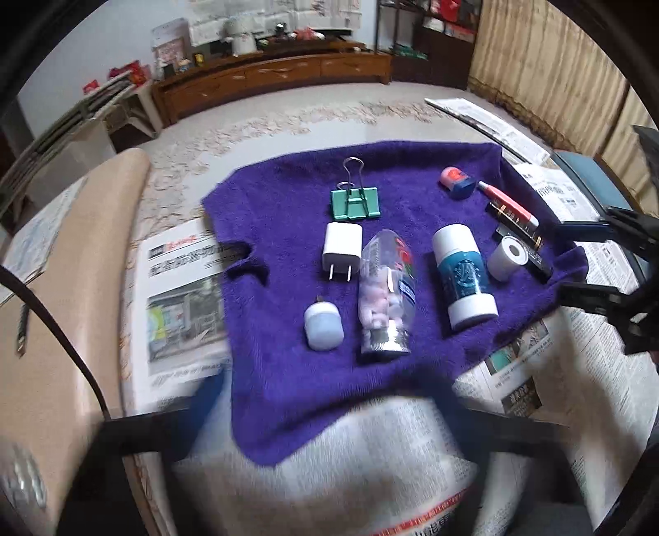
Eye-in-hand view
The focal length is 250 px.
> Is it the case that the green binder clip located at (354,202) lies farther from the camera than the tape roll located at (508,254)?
yes
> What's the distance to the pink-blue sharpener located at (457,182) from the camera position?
22.4 centimeters
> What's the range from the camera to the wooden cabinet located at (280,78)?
135.2 centimeters
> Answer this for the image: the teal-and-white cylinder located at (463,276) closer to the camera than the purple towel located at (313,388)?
no
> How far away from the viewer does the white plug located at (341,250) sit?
17.0 centimeters
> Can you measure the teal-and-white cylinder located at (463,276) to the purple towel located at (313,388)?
11.9 centimeters
